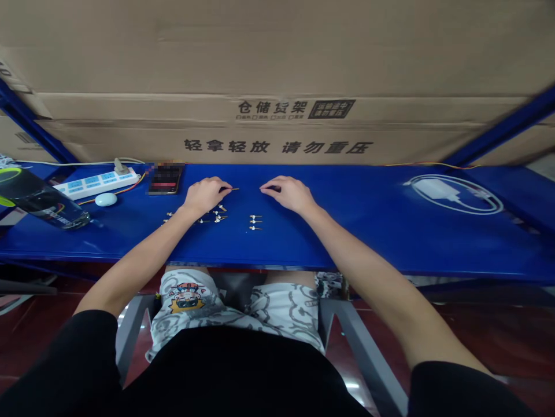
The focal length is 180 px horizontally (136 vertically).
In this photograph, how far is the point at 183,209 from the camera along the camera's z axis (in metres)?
0.329

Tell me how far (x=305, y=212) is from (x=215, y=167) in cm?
32.6

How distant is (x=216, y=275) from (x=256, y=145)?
1.872ft

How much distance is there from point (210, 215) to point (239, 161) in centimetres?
26.7

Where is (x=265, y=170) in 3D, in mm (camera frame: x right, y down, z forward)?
(-36, -152, 582)

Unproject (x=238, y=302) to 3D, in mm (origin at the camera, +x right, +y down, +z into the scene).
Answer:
(-119, 394, 573)

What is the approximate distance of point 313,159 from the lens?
0.599m

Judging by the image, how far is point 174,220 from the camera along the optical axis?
307 mm

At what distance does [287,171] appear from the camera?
0.613 m

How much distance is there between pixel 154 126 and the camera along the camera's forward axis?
0.380m

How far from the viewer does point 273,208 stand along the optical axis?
44.8 cm

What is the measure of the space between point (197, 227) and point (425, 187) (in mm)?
574

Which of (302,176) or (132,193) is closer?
(132,193)

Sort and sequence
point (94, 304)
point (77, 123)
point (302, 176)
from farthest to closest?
point (302, 176) → point (77, 123) → point (94, 304)

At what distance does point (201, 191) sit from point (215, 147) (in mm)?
218

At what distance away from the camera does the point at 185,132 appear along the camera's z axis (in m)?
0.414

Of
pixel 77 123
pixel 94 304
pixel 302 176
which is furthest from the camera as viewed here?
pixel 302 176

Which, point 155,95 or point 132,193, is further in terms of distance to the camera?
point 132,193

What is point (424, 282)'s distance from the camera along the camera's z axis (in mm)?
1249

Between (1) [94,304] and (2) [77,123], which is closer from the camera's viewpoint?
(1) [94,304]

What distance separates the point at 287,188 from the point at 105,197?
43.2 cm

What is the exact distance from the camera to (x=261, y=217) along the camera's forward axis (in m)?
0.419

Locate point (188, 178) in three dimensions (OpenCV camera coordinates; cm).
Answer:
(-24.6, -11.6, 47.7)
